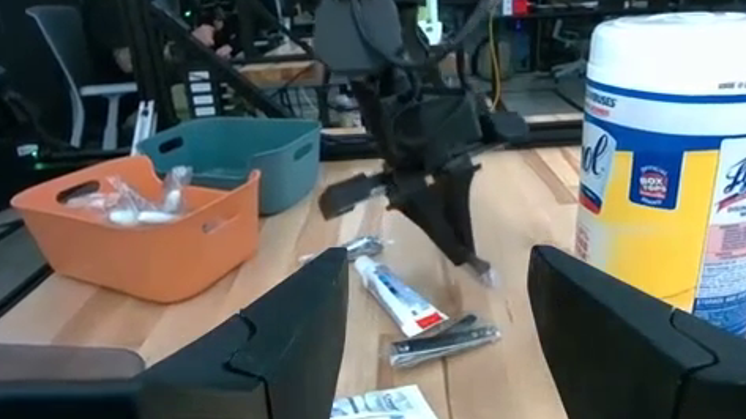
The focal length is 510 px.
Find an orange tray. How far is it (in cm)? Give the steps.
Position in the image: (160, 262)
Opposite edges: (19, 212), (257, 243)
Apparent span = √((257 − 19)² + (243 − 212)²) = 240 px
True span ≈ 20.5 cm
Depth = focal length × true span / apparent span = 510 × 20.5 / 240 = 43.6 cm
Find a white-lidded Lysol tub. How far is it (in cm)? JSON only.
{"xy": [696, 74], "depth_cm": 23.2}
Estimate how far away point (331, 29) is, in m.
0.342
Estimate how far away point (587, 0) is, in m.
3.871
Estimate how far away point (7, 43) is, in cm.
269.3
